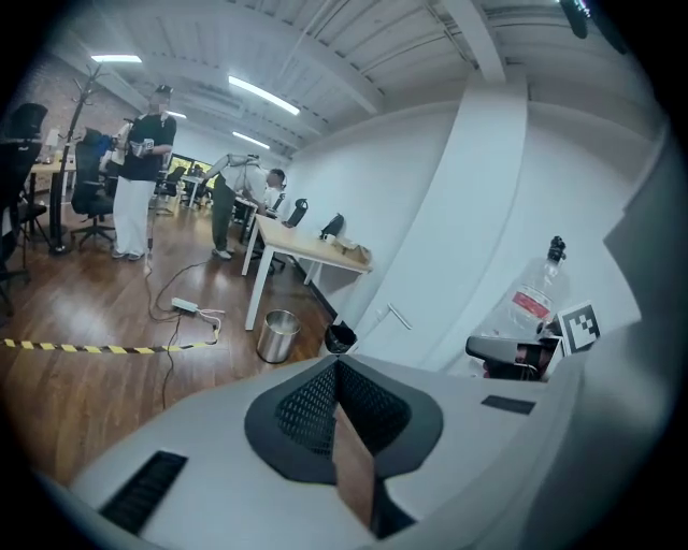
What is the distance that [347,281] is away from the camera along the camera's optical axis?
69.74 inches

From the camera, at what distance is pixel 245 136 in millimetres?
3676

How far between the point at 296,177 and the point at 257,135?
2224mm

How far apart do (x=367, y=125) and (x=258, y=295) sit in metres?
2.828

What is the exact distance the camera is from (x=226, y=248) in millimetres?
2017

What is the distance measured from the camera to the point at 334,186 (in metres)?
2.365

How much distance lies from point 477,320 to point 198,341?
180.8cm

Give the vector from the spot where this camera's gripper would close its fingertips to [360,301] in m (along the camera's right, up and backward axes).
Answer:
(0.199, -0.256, -1.485)

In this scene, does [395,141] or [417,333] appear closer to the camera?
[417,333]

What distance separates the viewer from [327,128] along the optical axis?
2.952 m

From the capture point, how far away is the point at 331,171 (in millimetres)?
2552

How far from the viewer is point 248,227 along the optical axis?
124.16 inches

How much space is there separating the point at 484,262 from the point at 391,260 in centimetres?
77.6

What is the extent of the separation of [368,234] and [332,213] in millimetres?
848

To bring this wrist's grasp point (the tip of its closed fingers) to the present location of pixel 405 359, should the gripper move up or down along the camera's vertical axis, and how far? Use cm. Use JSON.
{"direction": "down", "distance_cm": 50.7}

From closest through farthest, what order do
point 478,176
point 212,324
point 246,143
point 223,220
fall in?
1. point 478,176
2. point 212,324
3. point 223,220
4. point 246,143

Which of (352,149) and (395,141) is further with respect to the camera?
(352,149)

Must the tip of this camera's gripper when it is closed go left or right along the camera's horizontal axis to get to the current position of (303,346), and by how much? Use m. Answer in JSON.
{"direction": "left", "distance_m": 0.311}

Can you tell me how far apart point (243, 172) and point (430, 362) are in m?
2.614

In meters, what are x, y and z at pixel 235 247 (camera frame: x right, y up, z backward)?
(-1.750, 0.386, -2.445)

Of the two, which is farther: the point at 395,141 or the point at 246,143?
the point at 246,143

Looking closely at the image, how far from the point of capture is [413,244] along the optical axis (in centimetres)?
101.4

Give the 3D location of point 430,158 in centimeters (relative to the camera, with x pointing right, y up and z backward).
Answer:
(83.0, 102.9, -119.5)

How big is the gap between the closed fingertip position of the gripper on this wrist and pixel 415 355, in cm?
99.0

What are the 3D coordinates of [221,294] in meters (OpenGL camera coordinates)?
(-1.114, -0.232, -1.327)

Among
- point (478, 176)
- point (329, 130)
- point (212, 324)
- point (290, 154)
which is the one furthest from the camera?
point (290, 154)

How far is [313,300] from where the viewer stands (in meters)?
2.045
